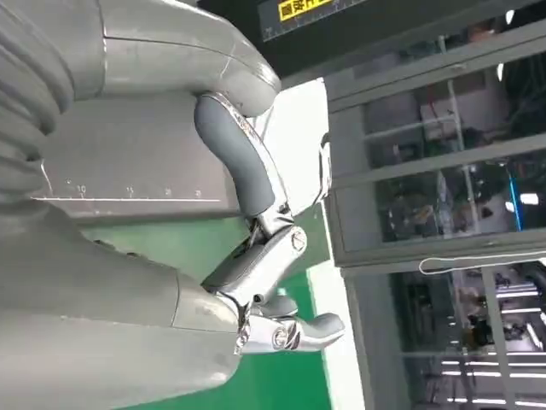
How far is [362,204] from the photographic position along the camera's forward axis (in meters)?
2.545

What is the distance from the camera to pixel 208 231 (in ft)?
1.644

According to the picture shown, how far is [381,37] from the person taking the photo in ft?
1.255

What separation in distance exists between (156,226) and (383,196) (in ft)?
7.451

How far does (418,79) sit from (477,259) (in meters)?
1.140

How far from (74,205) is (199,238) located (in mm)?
191

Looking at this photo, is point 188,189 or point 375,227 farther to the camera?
point 375,227

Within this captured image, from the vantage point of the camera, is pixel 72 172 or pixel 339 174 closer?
pixel 72 172

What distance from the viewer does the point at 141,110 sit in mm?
386

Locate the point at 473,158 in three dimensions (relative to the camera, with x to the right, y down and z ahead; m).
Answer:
(1.211, -0.280, 2.168)

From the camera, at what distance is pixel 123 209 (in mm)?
350

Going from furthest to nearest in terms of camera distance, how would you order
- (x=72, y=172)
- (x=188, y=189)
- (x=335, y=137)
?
(x=335, y=137)
(x=188, y=189)
(x=72, y=172)

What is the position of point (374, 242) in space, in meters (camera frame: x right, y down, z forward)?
(0.706, 0.259, 2.541)

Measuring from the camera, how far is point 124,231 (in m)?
0.386

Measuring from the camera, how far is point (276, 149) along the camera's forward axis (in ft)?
1.820

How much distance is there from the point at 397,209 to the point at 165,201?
2298 mm

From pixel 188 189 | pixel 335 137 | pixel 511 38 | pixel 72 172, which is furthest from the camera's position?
pixel 335 137

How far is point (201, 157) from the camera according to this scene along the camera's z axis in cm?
45.6

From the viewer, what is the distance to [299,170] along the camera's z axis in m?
0.613

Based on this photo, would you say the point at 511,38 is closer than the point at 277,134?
No

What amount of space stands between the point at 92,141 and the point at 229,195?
197 millimetres

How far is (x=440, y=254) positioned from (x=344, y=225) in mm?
659

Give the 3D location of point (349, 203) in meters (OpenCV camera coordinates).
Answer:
(0.536, -0.008, 2.563)
